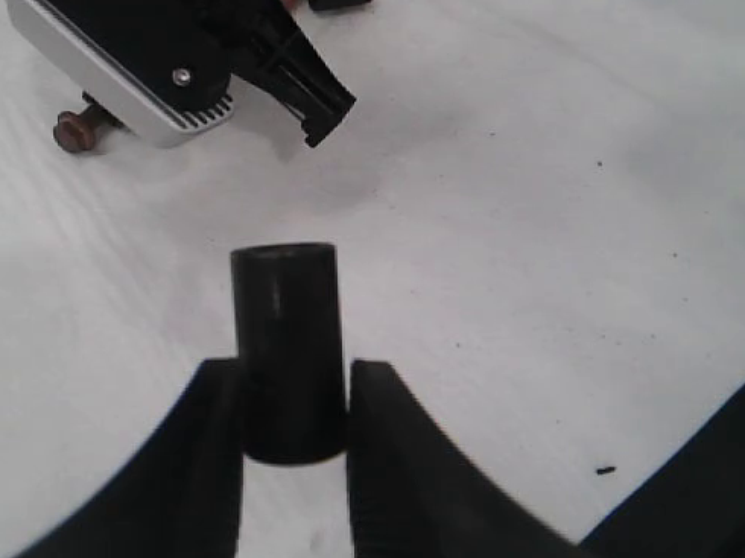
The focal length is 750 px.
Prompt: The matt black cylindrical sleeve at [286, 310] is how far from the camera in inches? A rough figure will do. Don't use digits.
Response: Five inches.

